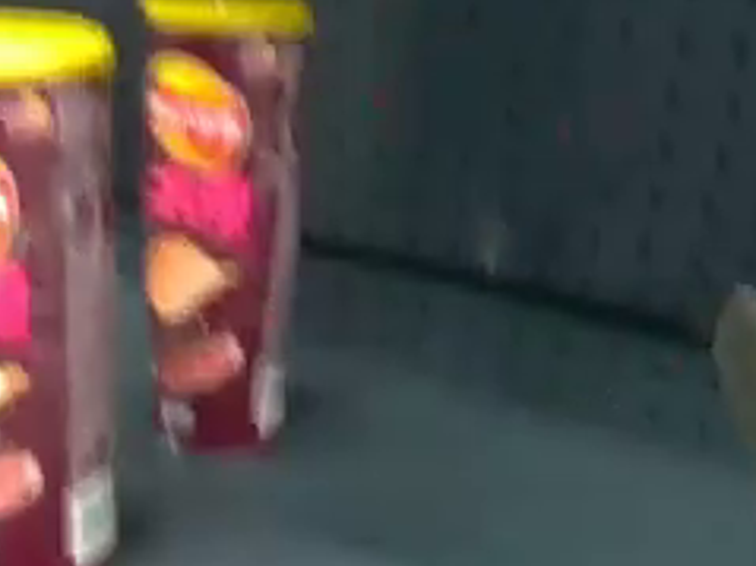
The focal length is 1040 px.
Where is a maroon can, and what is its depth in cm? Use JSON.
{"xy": [229, 33], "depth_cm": 40.2}
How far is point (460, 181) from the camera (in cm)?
54.1
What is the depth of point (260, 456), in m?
0.497
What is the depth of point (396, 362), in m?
0.573
